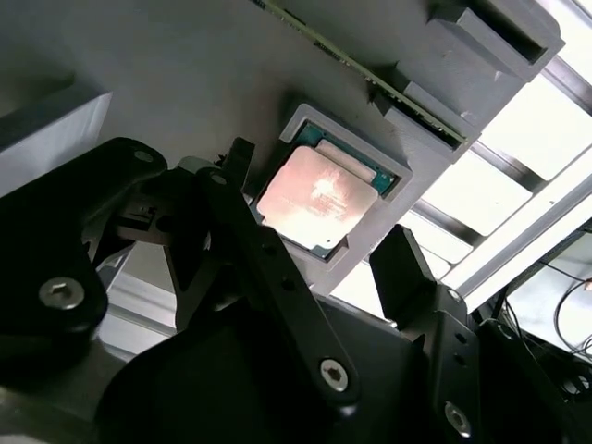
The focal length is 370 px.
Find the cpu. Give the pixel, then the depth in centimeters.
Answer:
(314, 199), 16.0 centimeters

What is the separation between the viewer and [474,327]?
10.7 centimetres

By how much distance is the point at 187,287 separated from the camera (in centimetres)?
10.7

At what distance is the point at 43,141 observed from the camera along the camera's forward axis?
120 mm

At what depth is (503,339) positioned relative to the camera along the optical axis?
9.9cm

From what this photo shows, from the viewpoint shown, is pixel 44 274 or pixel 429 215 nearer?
pixel 44 274

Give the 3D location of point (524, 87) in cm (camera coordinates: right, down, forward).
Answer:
(9.7, -5.6, 15.3)

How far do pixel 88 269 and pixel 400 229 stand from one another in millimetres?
112

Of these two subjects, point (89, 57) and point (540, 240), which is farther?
point (540, 240)

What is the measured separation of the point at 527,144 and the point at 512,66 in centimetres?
6.1

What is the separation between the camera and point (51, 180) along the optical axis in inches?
3.17

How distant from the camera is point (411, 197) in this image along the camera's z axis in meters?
0.17

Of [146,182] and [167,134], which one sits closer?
[146,182]

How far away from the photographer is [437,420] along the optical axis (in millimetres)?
63

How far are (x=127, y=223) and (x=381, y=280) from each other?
90 millimetres

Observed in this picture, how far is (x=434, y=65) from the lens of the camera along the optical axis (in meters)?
0.14

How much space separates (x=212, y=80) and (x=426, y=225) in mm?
127

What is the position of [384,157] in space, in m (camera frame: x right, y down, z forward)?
(0.037, -0.026, 0.151)
